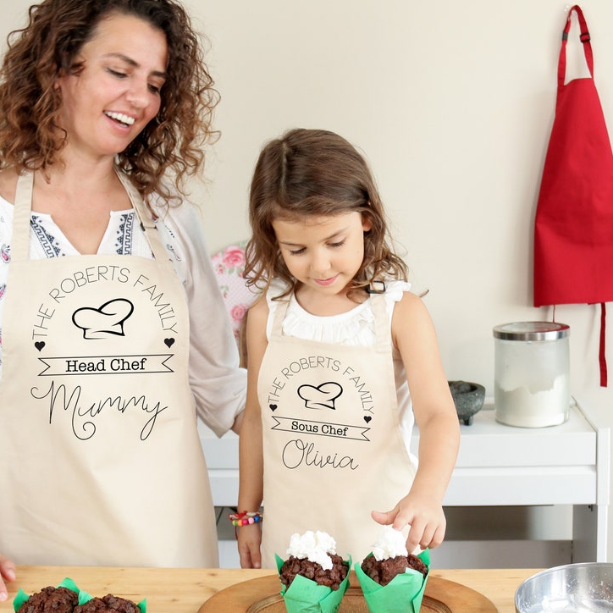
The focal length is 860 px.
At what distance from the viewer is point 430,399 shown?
1.39 metres

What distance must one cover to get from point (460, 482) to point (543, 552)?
0.59m

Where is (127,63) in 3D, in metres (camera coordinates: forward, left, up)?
(1.44, 0.30, 0.41)

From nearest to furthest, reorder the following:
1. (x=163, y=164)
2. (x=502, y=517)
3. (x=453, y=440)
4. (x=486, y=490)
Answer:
(x=453, y=440)
(x=163, y=164)
(x=486, y=490)
(x=502, y=517)

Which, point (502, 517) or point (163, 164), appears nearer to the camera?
point (163, 164)

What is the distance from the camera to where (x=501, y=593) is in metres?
1.10

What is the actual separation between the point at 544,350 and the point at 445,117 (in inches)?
31.8

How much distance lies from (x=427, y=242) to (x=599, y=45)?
2.62 ft

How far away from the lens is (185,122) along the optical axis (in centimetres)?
161

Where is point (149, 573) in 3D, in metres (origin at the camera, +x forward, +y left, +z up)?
(1.20, 0.22, -0.37)

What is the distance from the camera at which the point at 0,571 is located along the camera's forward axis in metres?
1.19

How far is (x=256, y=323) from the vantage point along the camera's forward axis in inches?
61.3

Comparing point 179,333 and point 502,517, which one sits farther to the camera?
point 502,517

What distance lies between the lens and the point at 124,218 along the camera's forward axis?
1536 mm

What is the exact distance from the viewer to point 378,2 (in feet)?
8.82

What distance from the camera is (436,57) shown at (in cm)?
271

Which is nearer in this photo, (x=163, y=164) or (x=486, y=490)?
(x=163, y=164)

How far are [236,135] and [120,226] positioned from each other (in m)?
1.33

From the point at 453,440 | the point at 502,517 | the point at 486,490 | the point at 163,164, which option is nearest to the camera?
the point at 453,440

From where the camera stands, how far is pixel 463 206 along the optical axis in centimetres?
278

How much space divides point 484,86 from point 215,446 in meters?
1.40

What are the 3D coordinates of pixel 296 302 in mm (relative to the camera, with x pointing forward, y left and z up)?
(1564, 18, 7)

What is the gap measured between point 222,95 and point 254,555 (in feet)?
5.49
